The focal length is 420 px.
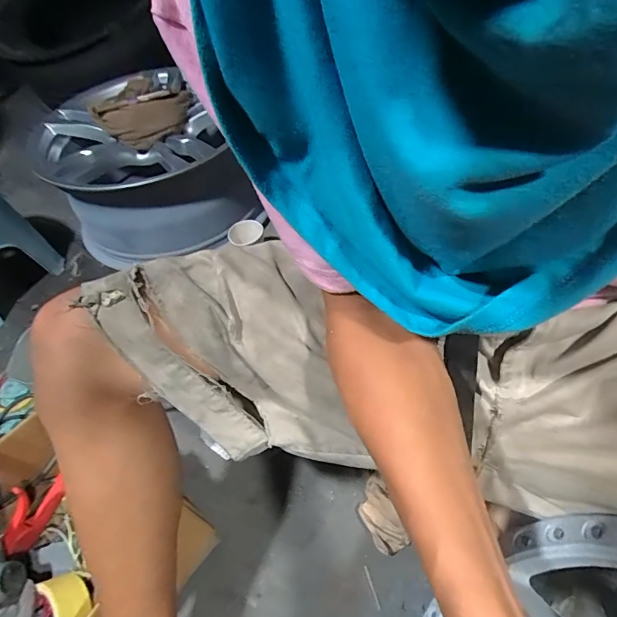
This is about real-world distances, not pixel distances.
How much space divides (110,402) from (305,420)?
0.180 metres

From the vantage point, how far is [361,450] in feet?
1.313

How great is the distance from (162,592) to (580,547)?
38.0 cm

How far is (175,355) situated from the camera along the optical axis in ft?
1.201

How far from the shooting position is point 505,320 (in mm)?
246

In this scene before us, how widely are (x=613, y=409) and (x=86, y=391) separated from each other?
413mm

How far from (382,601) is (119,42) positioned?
1591mm

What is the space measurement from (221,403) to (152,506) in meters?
0.125

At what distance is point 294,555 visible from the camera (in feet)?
1.881

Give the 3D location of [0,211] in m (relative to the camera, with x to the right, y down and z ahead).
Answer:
(-0.595, -0.187, 0.809)

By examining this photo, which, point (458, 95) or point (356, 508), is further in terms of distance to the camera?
point (356, 508)

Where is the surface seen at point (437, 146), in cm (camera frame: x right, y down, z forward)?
(5.3, -6.6, 17.2)

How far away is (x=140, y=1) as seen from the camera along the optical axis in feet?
4.599

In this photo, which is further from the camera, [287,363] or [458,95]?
[287,363]

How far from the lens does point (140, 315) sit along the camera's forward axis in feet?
1.145

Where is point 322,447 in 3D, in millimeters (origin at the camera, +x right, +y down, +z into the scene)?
(14, 136, 408)

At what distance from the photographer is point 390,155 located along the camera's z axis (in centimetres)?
18.6

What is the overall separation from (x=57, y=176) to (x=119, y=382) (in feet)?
1.918

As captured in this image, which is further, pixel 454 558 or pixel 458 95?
pixel 454 558

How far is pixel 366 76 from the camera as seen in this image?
0.172 m

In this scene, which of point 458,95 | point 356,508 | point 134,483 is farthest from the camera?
point 356,508

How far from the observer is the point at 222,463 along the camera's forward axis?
654mm

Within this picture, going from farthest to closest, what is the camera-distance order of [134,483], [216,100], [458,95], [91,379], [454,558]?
[134,483] → [91,379] → [454,558] → [216,100] → [458,95]
